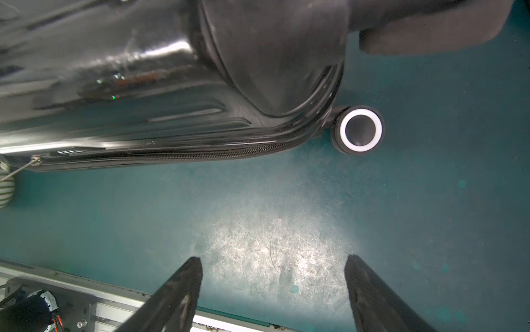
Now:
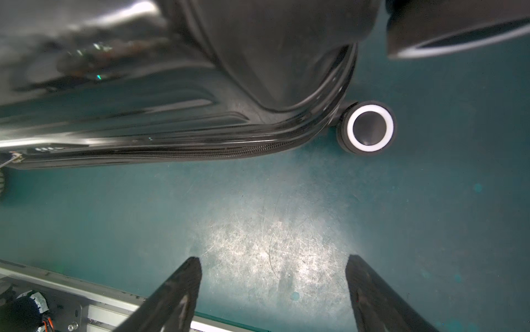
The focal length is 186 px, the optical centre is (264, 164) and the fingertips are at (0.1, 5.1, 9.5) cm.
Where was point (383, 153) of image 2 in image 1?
[374, 152]
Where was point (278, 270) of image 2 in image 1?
[278, 265]
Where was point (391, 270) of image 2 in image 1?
[384, 262]
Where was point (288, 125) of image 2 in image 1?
[285, 127]
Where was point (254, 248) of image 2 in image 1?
[256, 244]
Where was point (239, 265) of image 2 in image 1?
[242, 261]
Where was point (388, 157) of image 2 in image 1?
[379, 156]
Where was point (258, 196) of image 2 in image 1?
[259, 195]
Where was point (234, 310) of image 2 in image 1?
[237, 303]
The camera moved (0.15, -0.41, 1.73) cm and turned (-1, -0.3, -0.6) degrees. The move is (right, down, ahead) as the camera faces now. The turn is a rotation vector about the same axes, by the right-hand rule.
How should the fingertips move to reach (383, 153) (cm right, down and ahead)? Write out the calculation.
In image 1: (374, 152)
Lens distortion: small
Corrected for the turn = (374, 152) rotated by (1, 0.3, 0.6) degrees = (376, 150)
Parallax in x = 376 − 383 = -7 px, too small to triangulate
Estimated depth ≈ 24.1 cm
Right of the camera = (x − centre x) × depth / focal length = (383 − 264) × 24.1 / 186 = 15.4 cm
Down from the camera = (y − centre y) × depth / focal length = (153 − 164) × 24.1 / 186 = -1.4 cm
Offset = (right, down, depth) − fingertips = (15.4, -1.4, 24.1) − (0.1, 5.1, 9.5) = (15.3, -6.5, 14.6) cm
If I closed now, would that point be between the fingertips? no
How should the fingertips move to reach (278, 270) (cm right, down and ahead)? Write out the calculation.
In image 1: (278, 265)
Lens distortion: small
Corrected for the turn = (278, 265) rotated by (1, 0.3, 0.6) degrees = (278, 261)
Parallax in y = 261 − 270 = -9 px, too small to triangulate
Estimated depth ≈ 26.3 cm
Right of the camera ≈ 1.9 cm
Down from the camera ≈ 14.0 cm
Offset = (right, down, depth) − fingertips = (1.9, 14.0, 26.3) − (0.1, 5.1, 9.5) = (1.8, 8.9, 16.8) cm
If I closed now, would that point be between the fingertips? no
